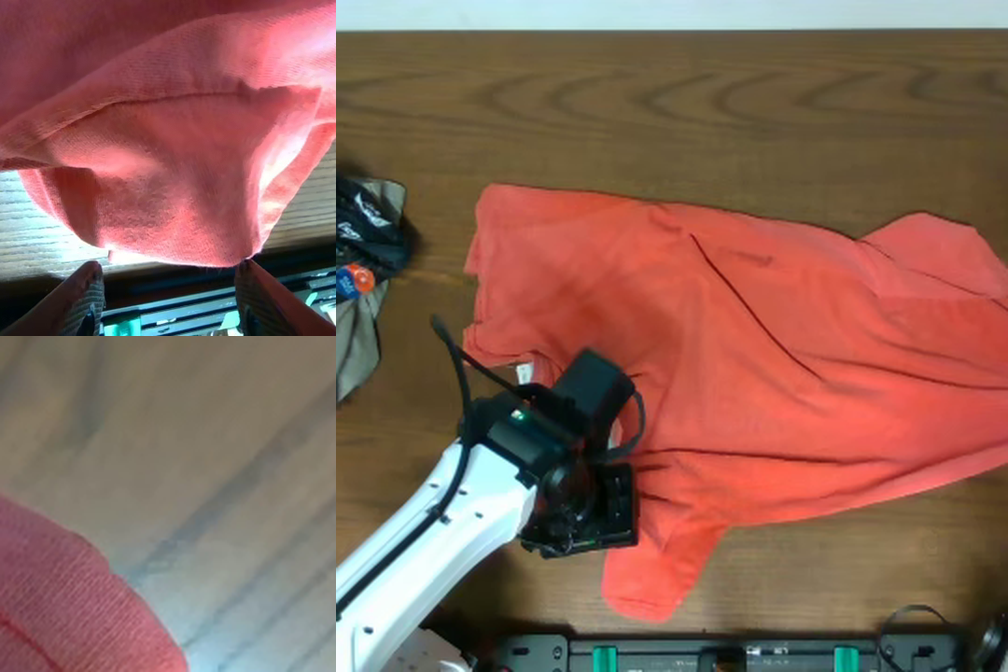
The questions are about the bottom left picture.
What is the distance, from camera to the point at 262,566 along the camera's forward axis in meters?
0.211

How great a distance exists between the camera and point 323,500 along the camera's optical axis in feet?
0.703

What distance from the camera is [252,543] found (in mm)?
209

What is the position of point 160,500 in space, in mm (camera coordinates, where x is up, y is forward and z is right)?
(1, 200, -3)

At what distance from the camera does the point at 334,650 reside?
0.725ft

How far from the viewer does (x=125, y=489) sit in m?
0.196

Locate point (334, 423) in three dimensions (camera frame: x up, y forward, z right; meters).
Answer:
(0.021, 0.213, 0.041)

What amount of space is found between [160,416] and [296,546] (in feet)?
0.169

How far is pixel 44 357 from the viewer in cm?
18.6

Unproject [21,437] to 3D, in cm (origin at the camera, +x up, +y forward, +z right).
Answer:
(1.7, 18.6, -3.7)

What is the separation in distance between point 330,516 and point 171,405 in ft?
0.175

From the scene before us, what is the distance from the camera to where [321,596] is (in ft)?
0.714

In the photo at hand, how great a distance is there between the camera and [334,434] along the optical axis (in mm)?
213

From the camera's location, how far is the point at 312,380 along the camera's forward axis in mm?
209
